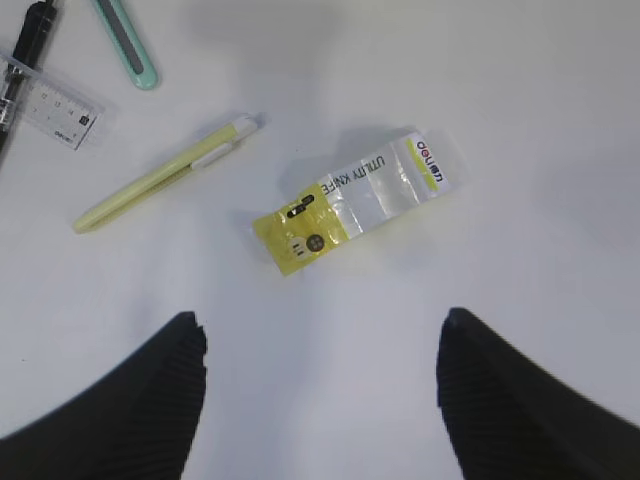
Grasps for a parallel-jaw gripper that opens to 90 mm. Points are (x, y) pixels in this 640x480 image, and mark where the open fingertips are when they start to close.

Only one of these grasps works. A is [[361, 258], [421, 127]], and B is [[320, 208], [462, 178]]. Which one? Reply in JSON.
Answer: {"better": "A", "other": "finger_hits_object"}

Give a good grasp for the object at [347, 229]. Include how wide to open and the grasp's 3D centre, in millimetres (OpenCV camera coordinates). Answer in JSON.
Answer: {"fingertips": [[344, 149], [391, 240]], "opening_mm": 62, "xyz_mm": [28, -17, 297]}

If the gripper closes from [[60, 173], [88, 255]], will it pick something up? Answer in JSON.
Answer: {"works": false, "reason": "off_balance"}

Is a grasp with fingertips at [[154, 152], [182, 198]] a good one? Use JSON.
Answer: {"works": true}

